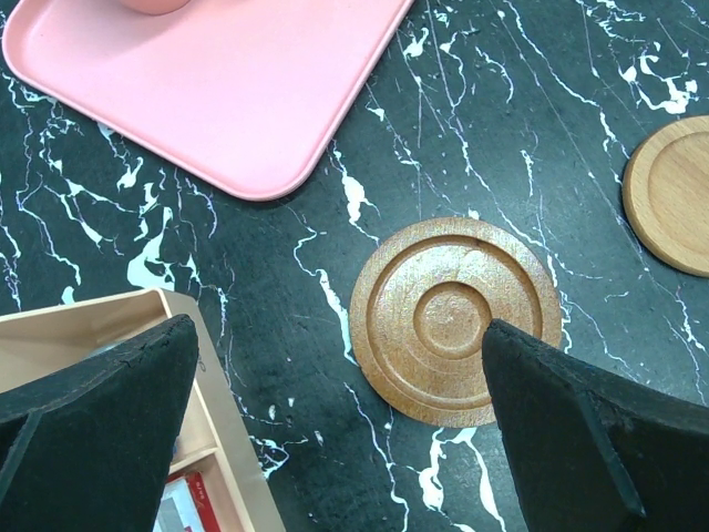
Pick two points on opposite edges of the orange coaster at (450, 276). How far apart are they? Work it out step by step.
True span ≈ 10.8 cm
Edge pixels: (383, 396), (516, 239)
Span in pixels = √((516 − 383)² + (396 − 239)²) = 206 px
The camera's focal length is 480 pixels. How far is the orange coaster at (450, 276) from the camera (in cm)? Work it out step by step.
Distance from the camera = focal length × true span ÷ span in pixels = 480 × 10.8 ÷ 206 = 25.2 cm
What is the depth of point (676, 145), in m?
0.259
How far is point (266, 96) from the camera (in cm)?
28.6
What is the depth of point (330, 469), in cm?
25.1
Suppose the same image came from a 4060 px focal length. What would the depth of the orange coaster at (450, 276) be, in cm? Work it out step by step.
Distance from the camera = focal length × true span ÷ span in pixels = 4060 × 10.8 ÷ 206 = 212.9 cm
